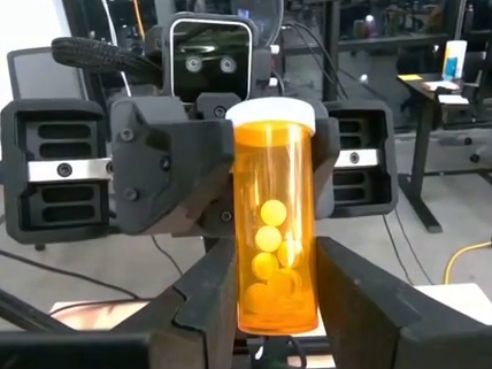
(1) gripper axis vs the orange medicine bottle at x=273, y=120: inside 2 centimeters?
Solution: no
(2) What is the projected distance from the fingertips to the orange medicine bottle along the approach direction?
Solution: approximately 1.0 centimeters
